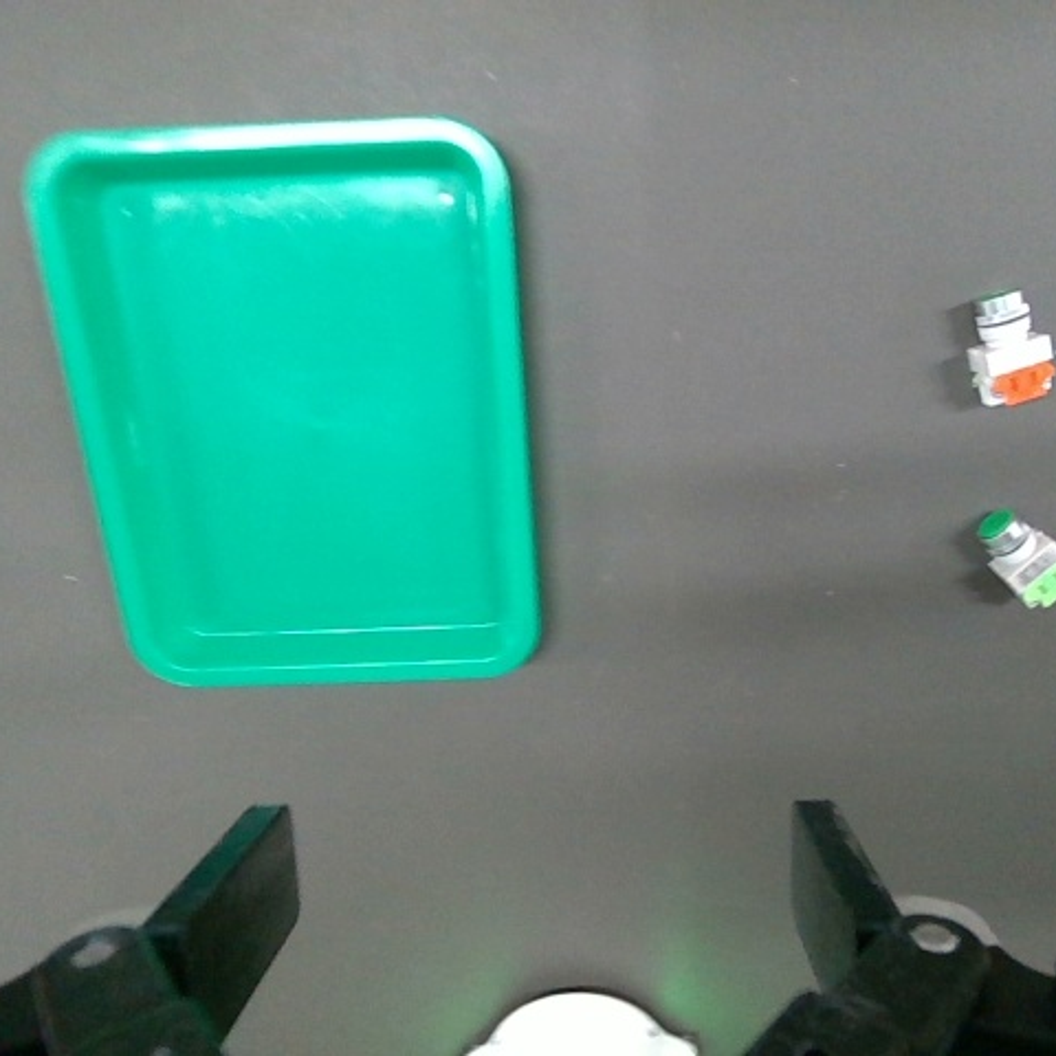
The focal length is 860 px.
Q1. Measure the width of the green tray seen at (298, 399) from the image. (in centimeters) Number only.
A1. 26.9

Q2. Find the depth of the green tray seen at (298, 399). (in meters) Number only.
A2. 0.525

